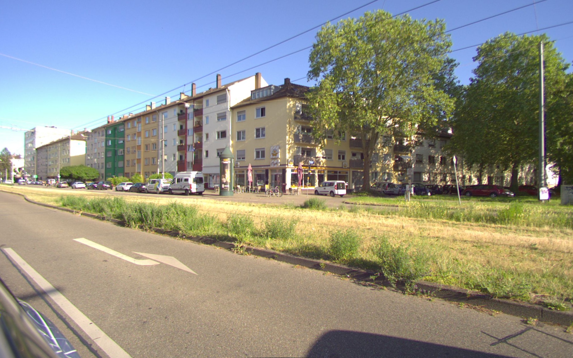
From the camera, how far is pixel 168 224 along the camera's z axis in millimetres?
8449

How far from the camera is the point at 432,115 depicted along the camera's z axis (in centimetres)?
3098

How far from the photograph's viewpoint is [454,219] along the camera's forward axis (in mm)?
10502

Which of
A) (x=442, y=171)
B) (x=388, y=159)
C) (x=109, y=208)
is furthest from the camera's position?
(x=442, y=171)

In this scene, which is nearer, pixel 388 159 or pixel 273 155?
pixel 273 155

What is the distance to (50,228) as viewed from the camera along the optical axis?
927 cm

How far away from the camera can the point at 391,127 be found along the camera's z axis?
140 feet

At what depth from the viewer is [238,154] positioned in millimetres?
44659

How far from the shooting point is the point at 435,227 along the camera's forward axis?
8453mm

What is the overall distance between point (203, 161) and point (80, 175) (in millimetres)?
46404

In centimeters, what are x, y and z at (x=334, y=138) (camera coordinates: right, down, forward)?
(631, -461, 3550)

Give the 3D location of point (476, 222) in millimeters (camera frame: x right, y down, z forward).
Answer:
(6335, 1421, 9724)

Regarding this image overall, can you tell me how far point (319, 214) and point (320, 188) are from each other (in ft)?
78.9

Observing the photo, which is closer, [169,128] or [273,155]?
[273,155]

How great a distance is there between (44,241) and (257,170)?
34.7 metres

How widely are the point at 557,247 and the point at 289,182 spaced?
32.8 meters

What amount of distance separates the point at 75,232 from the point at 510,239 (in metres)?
11.2

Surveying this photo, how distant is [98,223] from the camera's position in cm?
1022

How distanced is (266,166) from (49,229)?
106 feet

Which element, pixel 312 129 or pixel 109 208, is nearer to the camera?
pixel 109 208

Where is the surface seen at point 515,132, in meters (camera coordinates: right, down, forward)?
(26.06, -4.97, 33.26)

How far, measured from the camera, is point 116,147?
248ft

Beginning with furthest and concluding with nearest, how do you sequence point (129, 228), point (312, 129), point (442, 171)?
point (442, 171) → point (312, 129) → point (129, 228)
